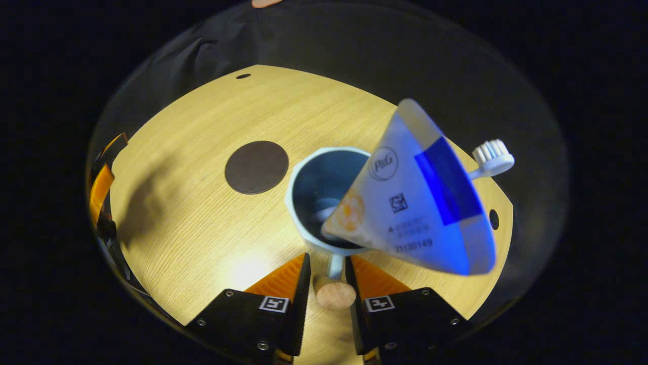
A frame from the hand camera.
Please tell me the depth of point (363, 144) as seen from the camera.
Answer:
27.0 centimeters
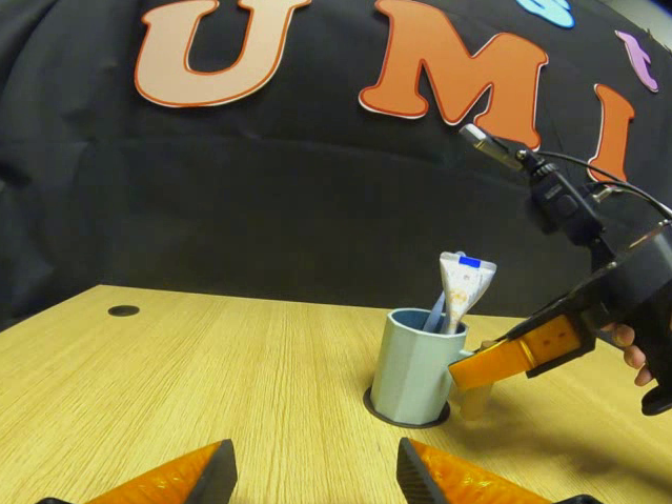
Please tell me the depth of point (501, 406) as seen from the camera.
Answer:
31.8 centimeters
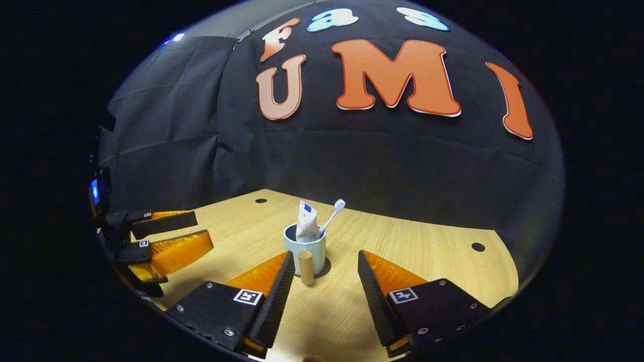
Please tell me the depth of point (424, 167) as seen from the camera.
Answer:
38.6 centimeters
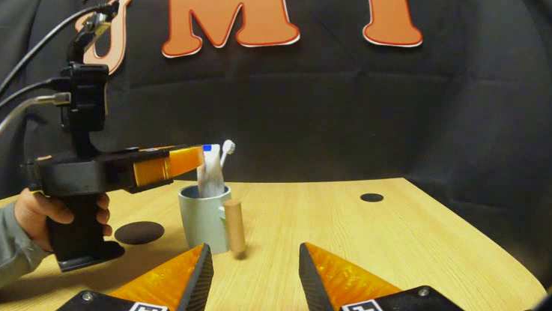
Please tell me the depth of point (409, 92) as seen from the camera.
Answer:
52.0 centimeters
